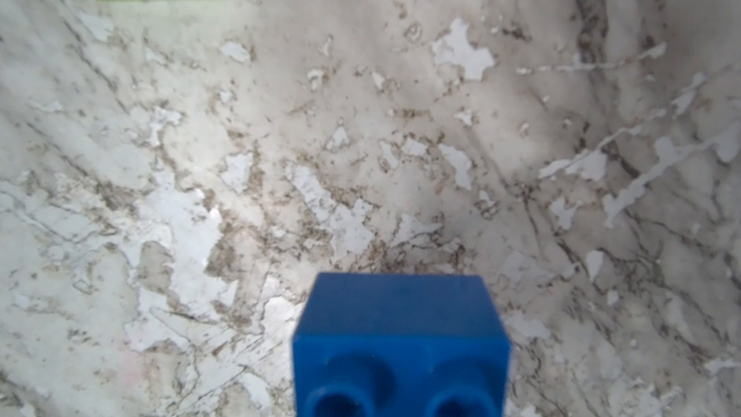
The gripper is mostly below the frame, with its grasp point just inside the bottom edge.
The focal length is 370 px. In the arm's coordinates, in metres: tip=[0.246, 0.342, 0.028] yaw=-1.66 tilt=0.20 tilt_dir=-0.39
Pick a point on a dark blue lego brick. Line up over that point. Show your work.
Dark blue lego brick: at (401, 344)
Where the gripper would land: (382, 347)
Error right in the picture ≈ 0.000 m
Error up in the picture ≈ 0.041 m
Picture right, in the arm's axes = (cos(yaw), sin(yaw)) = (cos(-1.66), sin(-1.66)) = (-0.089, -0.996)
Picture up, in the arm's axes = (-sin(yaw), cos(yaw)) = (0.996, -0.089)
Move = error right * picture right + error up * picture up = 0.000 * (-0.089, -0.996) + 0.041 * (0.996, -0.089) = (0.041, -0.004) m
Target = tip + move = (0.246, 0.342) + (0.041, -0.004) = (0.287, 0.338) m
Length of the move = sqrt(0.041^2 + (-0.004)^2) = 0.041 m
Already lined up (within 0.02 m)? 0.041 >= 0.02, so no
